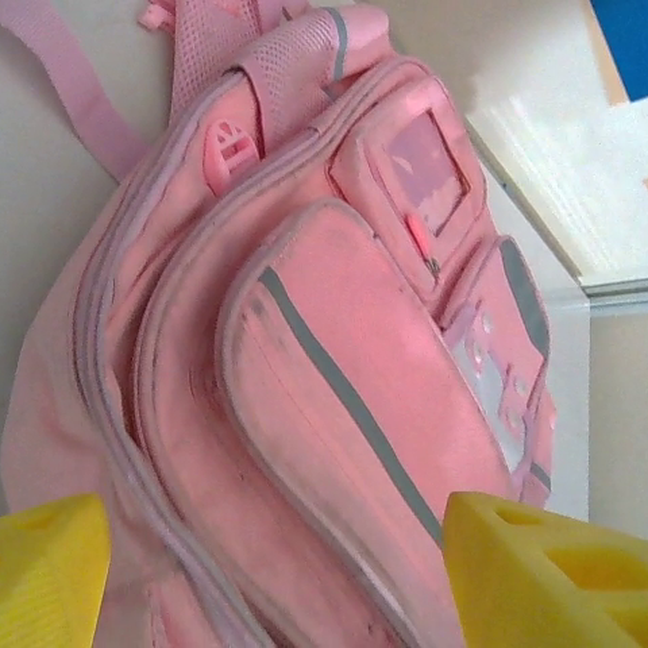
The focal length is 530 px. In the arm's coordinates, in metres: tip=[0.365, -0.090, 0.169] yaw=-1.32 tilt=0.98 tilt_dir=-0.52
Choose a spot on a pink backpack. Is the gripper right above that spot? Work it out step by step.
Pink backpack: pixel (288, 344)
Spot straight below the gripper: (13, 469)
Gap right in the image: about 0.083 m
Gap up in the image: about 0.046 m
Image right, in the arm's axes = (cos(yaw), sin(yaw)) = (cos(-1.32), sin(-1.32)) = (0.248, -0.969)
Image up, in the arm's axes = (-sin(yaw), cos(yaw)) = (0.969, 0.248)
Move = gap right * image right + gap up * image up = 0.083 * (0.248, -0.969) + 0.046 * (0.969, 0.248) = (0.065, -0.069) m
New position = tip + move = (0.365, -0.090) + (0.065, -0.069) = (0.430, -0.159) m
Distance to move = sqrt(0.065^2 + (-0.069)^2) = 0.095 m
Lined up (within 0.02 m)? 0.095 >= 0.02, so no
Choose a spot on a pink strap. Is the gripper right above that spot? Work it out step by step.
Pink strap: pixel (33, 20)
Spot straight below the gripper: (13, 469)
Gap right in the image: about 0.002 m
Gap up in the image: about 0.188 m
Image right, in the arm's axes = (cos(yaw), sin(yaw)) = (cos(-1.32), sin(-1.32)) = (0.248, -0.969)
Image up, in the arm's axes = (-sin(yaw), cos(yaw)) = (0.969, 0.248)
Move = gap right * image right + gap up * image up = 0.002 * (0.248, -0.969) + 0.188 * (0.969, 0.248) = (0.183, 0.045) m
New position = tip + move = (0.365, -0.090) + (0.183, 0.045) = (0.548, -0.045) m
Distance to move = sqrt(0.183^2 + 0.045^2) = 0.188 m
Lined up (within 0.02 m)? 0.188 >= 0.02, so no
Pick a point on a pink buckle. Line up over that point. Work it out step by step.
Pink buckle: pixel (231, 151)
Spot straight below the gripper: (13, 469)
Gap right in the image: about 0.079 m
Gap up in the image: about 0.138 m
Image right, in the arm's axes = (cos(yaw), sin(yaw)) = (cos(-1.32), sin(-1.32)) = (0.248, -0.969)
Image up, in the arm's axes = (-sin(yaw), cos(yaw)) = (0.969, 0.248)
Move = gap right * image right + gap up * image up = 0.079 * (0.248, -0.969) + 0.138 * (0.969, 0.248) = (0.153, -0.042) m
New position = tip + move = (0.365, -0.090) + (0.153, -0.042) = (0.518, -0.132) m
Distance to move = sqrt(0.153^2 + (-0.042)^2) = 0.159 m
Lined up already (within 0.02 m)? 0.159 >= 0.02, so no
